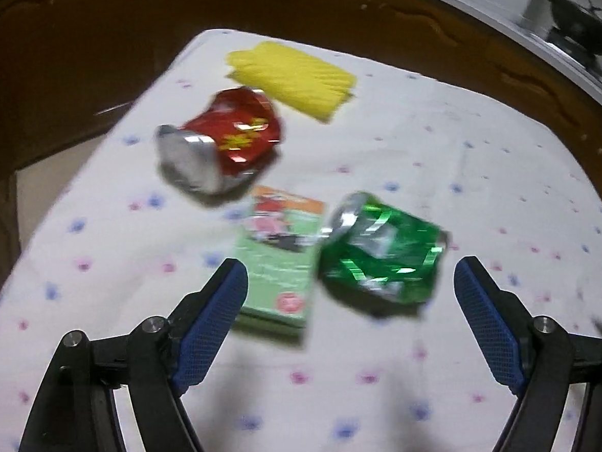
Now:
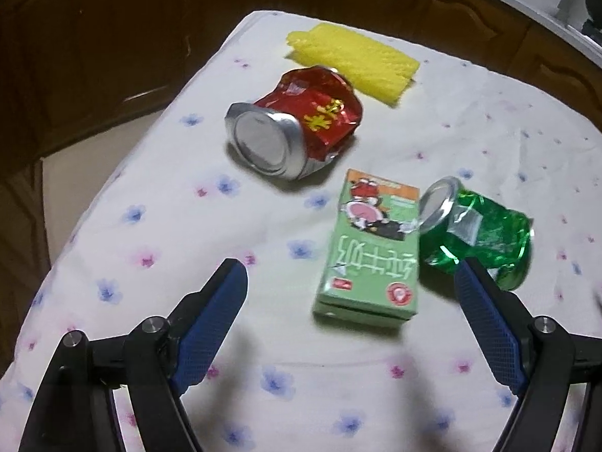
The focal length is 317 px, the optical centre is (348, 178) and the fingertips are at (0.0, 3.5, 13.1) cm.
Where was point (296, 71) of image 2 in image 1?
[225, 92]
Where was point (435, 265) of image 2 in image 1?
[333, 277]
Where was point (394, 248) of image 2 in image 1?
[290, 260]
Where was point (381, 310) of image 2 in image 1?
[273, 317]
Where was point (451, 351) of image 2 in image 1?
[357, 361]
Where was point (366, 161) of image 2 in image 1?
[287, 176]
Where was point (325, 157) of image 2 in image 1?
[241, 174]
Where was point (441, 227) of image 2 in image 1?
[341, 240]
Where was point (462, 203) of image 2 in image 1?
[372, 216]
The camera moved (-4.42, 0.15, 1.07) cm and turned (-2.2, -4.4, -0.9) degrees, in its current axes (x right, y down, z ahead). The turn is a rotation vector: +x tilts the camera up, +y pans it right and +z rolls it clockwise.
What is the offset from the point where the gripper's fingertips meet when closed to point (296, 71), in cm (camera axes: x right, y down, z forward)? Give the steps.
Same point in image 1: (225, 92)
Lens distortion: too large to triangulate
Depth ≈ 25.0 cm
Right of the camera ≈ -4.3 cm
Down from the camera ≈ -8.8 cm
Offset = (right, down, depth) - fingertips = (-4.3, -8.8, 25.0) - (0.0, 3.5, 13.1) = (-4.3, -12.3, 11.9) cm
Is that point where the fingertips would close? no
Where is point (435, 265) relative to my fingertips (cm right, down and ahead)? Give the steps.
Same point in image 1: (333, 277)
Lens distortion: small
With the camera's turn undone = (333, 277) rotated by (2.2, 4.4, 0.9) degrees = (356, 264)
Parallax in x = 356 - 435 = -79 px
Pixels from centre = 356 - 348 = 8 px
Depth = (focal length * move right - pixels from centre * move ahead) / parallax = (317 * (-4.42) - 8 * 1.07) / (-79) = (-1401.14 - 8.56) / (-79) = -1409.7 / (-79) = 17.8 cm
Right of the camera ≈ 5.1 cm
Down from the camera ≈ 5.2 cm
Offset = (right, down, depth) - fingertips = (5.1, 5.2, 17.8) - (0.0, 3.5, 13.1) = (5.1, 1.7, 4.7) cm
Is that point where the fingertips would close? no
